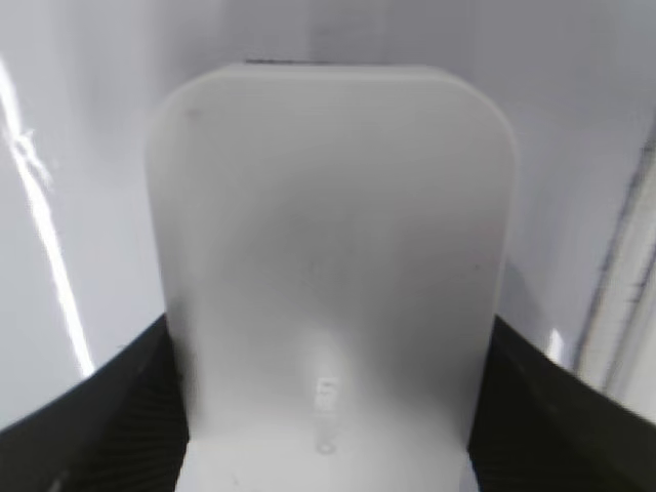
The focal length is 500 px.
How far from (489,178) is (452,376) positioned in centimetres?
4.1

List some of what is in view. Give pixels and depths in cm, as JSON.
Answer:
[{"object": "eraser", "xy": [329, 236], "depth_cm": 9.0}]

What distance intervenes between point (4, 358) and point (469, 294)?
173 mm

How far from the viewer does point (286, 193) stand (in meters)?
0.088

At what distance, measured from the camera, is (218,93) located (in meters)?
0.081

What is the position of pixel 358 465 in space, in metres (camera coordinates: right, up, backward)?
(0.006, -0.052, -0.110)

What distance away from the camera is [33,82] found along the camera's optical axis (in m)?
0.141

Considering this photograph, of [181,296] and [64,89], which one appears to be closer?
[181,296]

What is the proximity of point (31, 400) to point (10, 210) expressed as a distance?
8.1 centimetres

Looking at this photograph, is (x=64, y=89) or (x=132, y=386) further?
(x=64, y=89)

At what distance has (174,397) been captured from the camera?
0.097m

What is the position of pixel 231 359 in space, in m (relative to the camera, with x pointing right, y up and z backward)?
(-0.020, -0.026, -0.100)

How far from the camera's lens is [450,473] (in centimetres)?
11.2

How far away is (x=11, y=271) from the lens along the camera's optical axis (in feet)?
0.551

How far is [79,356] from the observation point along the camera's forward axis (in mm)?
184

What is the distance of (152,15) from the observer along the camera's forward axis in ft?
0.439

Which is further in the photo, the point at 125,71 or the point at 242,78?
the point at 125,71

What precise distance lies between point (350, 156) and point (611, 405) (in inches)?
2.21
